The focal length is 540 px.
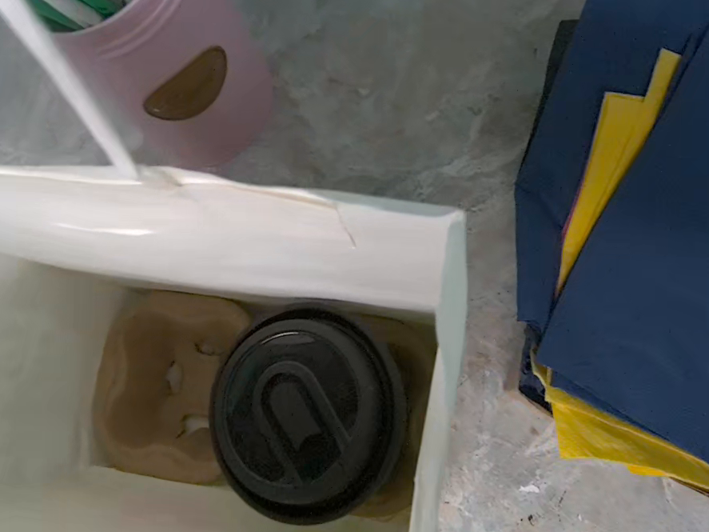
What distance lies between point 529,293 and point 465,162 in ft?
0.40

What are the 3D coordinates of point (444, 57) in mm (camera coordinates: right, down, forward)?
(65, -140, 399)

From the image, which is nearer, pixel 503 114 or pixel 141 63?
pixel 141 63

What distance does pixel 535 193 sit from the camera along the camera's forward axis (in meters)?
0.31

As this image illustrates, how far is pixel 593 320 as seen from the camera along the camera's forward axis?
295 mm

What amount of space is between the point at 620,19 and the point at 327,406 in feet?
0.82

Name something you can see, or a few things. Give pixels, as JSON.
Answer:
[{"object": "brown cardboard carrier", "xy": [161, 390]}]

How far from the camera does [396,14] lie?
16.26 inches

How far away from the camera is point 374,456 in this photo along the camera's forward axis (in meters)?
0.22

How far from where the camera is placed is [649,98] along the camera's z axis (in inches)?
11.72

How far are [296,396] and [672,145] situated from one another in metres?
0.23

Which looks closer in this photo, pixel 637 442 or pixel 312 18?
pixel 637 442

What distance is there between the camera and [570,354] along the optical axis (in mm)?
288

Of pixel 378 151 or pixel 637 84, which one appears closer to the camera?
pixel 637 84

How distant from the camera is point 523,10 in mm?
398

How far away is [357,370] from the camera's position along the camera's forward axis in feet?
0.74

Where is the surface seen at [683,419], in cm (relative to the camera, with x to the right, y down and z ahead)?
(17.2, 7.6, 28.3)

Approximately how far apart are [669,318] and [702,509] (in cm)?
11.3
